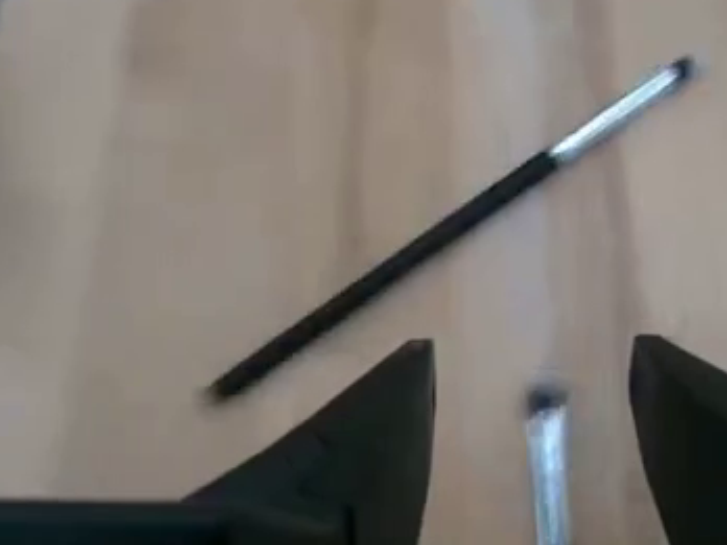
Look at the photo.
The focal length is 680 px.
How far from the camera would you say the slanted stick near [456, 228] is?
approximately 16.5 centimetres
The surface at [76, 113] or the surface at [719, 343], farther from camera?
the surface at [76, 113]
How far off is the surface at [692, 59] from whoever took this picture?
approximately 16.9 centimetres
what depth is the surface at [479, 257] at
approximately 16.4 centimetres
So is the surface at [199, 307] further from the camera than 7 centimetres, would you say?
yes
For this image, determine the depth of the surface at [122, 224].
approximately 18.1 centimetres
